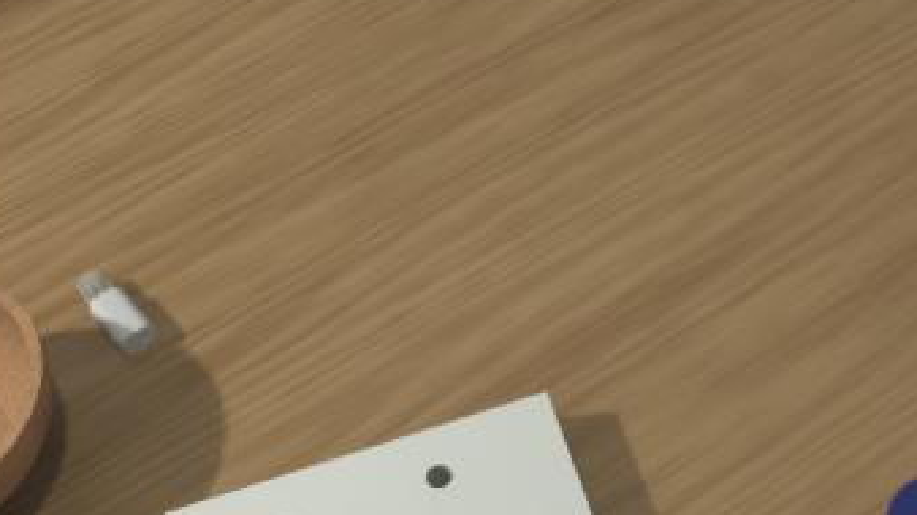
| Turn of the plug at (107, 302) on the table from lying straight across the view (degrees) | 54 |
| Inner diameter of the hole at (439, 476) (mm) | 10 |
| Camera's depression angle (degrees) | 49 |
